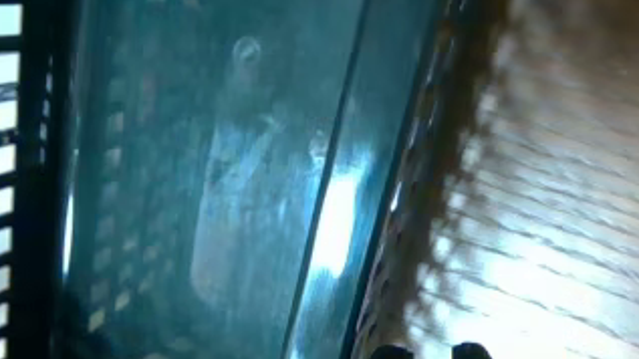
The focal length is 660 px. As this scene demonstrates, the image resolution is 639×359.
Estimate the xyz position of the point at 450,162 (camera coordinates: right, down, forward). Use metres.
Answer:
(0.032, -0.004, 0.154)

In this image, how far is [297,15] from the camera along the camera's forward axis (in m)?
0.16

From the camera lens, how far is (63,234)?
21.0 centimetres

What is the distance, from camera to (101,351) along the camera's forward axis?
21.8cm

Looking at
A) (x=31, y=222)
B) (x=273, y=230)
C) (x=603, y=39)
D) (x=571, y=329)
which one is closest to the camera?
(x=603, y=39)

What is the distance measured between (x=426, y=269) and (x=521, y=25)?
2.55 inches

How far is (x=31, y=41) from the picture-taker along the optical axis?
182mm

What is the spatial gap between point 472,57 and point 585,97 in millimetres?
27

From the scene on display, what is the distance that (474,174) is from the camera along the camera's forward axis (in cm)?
15.2

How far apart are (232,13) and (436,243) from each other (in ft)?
0.25

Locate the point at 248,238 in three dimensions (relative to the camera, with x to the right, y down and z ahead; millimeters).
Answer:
(-18, 16, 181)

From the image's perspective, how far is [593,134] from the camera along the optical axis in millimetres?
137

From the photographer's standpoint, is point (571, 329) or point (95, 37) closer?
point (571, 329)

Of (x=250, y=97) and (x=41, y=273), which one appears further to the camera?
(x=41, y=273)

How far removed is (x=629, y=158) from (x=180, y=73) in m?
0.11

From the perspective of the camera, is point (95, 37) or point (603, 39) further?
point (95, 37)

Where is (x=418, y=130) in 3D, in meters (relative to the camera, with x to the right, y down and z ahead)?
(0.023, -0.012, 0.151)

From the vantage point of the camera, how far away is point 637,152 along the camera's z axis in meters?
0.13

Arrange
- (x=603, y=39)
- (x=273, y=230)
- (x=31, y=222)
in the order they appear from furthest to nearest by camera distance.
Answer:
1. (x=31, y=222)
2. (x=273, y=230)
3. (x=603, y=39)

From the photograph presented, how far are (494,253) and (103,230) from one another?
4.52 inches

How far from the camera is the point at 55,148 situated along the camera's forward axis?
0.20 m

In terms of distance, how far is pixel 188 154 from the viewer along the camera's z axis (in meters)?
0.18
